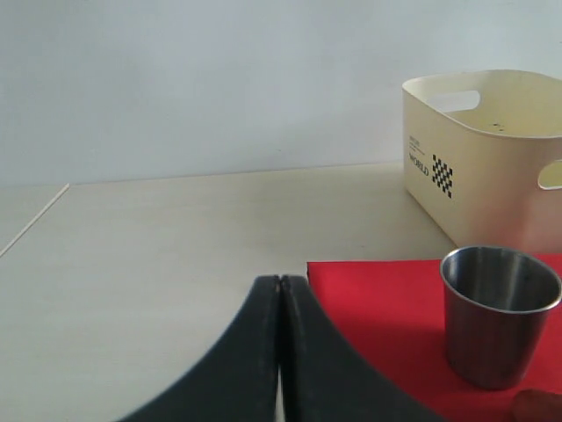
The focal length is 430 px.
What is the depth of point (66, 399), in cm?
33.7
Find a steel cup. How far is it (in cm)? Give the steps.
Location: (500, 311)
Opposite edges: (500, 247), (500, 389)
Apparent span = 389 − 247 = 142 px
Actual span ≈ 9.9 cm
Depth = focal length × actual span ÷ apparent span = 430 × 9.9 ÷ 142 = 30.0 cm
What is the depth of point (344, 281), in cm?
41.4
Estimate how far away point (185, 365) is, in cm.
35.7
